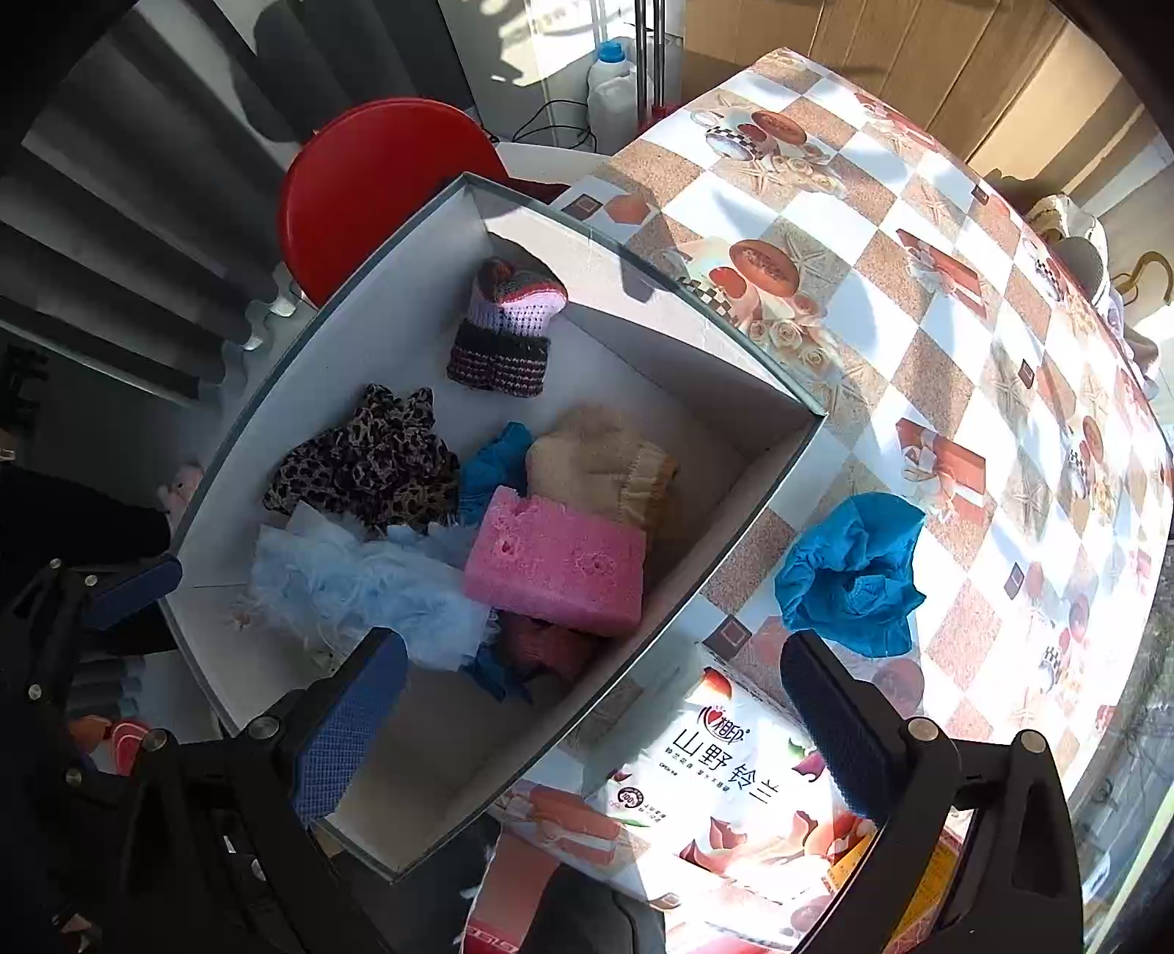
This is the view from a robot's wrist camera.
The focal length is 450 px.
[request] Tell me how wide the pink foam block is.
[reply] About 4.7 centimetres.
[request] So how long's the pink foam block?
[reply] That's around 6.9 centimetres.
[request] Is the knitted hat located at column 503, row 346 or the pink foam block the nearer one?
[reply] The pink foam block, it seems.
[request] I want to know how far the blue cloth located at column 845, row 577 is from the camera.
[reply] The blue cloth located at column 845, row 577 sits about 21.3 centimetres away.
